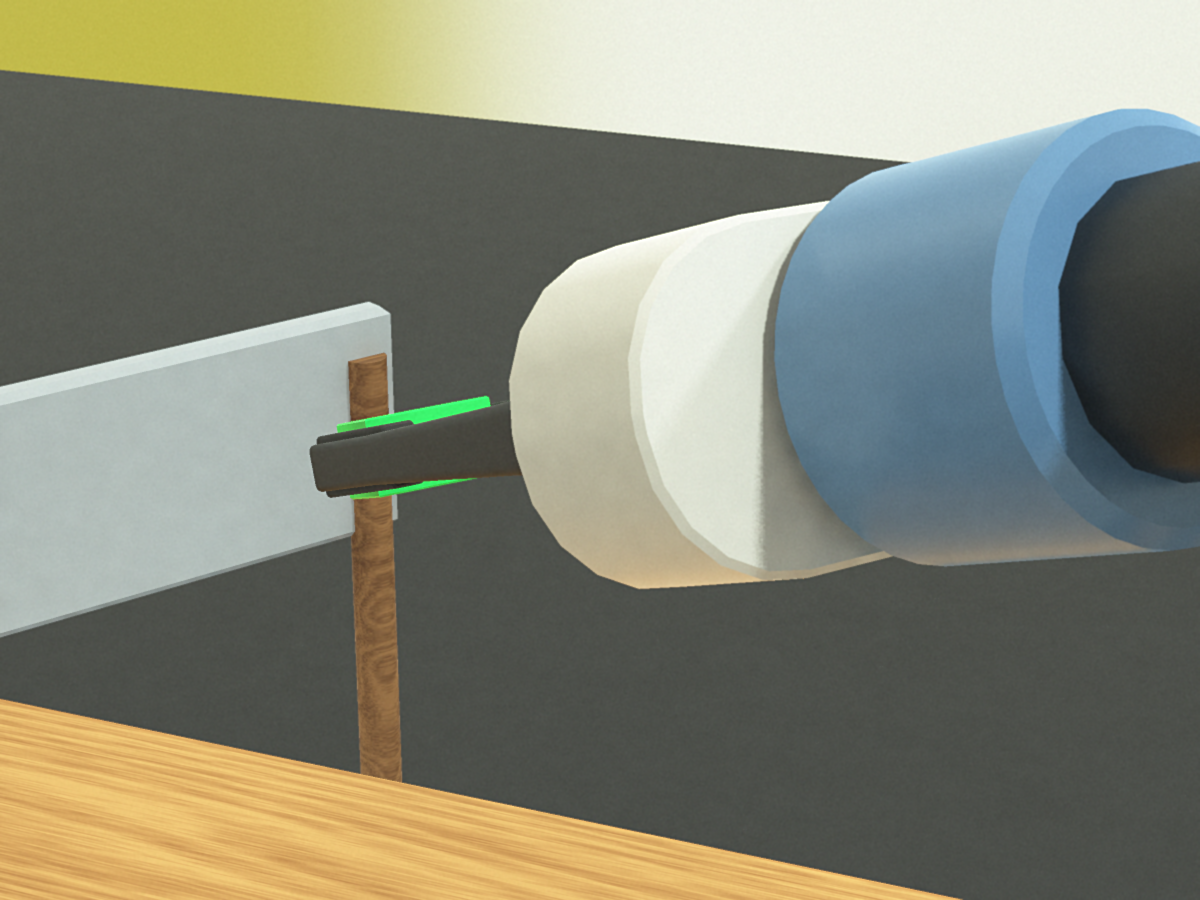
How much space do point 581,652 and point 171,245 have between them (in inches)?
75.61

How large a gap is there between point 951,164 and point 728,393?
0.047m

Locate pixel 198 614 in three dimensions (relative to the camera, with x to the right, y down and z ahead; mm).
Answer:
(-499, 205, 3414)

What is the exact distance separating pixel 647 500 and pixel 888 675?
2858 mm

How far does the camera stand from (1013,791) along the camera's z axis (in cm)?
295.8

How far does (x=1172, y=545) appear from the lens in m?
0.388

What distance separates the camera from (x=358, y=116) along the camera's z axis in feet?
19.281

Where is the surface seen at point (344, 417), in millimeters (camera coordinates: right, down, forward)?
(-165, -21, 1772)

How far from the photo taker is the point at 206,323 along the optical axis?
452.4 cm

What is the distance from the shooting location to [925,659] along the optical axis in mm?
3275

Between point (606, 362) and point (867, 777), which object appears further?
point (867, 777)

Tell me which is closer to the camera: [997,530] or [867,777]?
[997,530]

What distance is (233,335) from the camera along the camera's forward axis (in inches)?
67.59

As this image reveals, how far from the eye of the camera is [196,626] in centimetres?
338.0

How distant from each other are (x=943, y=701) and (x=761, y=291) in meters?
2.793

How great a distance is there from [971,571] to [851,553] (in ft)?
10.292

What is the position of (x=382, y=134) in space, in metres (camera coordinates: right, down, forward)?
(-0.454, -0.658, 5.726)

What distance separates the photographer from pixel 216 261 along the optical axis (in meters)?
4.861

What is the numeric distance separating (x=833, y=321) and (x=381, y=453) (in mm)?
142

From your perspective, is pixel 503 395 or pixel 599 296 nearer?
pixel 599 296

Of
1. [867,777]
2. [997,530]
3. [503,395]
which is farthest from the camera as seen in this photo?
[503,395]

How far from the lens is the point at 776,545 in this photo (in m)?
0.414

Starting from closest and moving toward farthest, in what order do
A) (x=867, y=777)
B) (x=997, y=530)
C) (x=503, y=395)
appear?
1. (x=997, y=530)
2. (x=867, y=777)
3. (x=503, y=395)
